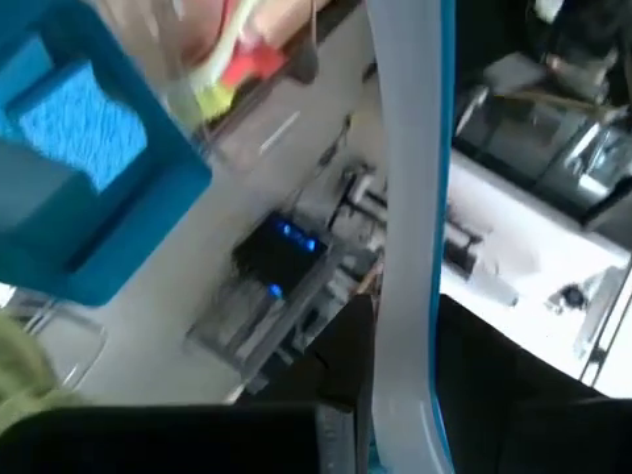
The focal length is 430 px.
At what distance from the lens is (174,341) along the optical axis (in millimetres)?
2866

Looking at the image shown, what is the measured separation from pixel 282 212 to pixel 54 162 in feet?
8.80

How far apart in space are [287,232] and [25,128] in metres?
2.65

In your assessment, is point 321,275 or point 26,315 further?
point 321,275

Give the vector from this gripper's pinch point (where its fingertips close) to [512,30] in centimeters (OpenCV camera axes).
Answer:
(5.4, -10.0, 5.2)

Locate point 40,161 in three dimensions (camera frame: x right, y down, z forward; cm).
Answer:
(-23.0, -6.4, 38.5)

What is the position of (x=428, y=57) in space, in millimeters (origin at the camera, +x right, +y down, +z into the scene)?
(17, -28, 64)

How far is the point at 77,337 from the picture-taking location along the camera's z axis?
1.650ft

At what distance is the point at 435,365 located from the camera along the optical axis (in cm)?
8.8

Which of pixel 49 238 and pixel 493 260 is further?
pixel 493 260

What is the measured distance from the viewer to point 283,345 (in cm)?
320.0

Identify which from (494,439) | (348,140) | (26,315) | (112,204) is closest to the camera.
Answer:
(494,439)

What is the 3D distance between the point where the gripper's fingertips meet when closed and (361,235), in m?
3.83

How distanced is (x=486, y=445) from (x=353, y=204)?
12.593ft

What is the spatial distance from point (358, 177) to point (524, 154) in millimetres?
1939

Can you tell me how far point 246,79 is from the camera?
0.55m

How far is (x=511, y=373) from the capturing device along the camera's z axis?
6.2 cm

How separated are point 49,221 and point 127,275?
0.09m

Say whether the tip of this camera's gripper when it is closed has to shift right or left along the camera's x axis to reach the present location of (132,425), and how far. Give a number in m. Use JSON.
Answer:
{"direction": "left", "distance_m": 0.038}

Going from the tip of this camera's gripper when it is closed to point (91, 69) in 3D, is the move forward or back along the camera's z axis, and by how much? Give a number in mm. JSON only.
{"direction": "forward", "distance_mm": 221}

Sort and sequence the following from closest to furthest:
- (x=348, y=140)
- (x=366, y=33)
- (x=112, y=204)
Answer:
(x=112, y=204), (x=366, y=33), (x=348, y=140)

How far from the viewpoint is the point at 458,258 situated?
12.348ft

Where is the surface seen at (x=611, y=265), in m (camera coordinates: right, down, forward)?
(3.072, 0.296, 4.094)

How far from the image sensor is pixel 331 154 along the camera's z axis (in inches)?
130.60

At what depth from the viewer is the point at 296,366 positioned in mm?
69

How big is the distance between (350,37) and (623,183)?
10.632 ft

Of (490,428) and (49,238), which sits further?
(49,238)
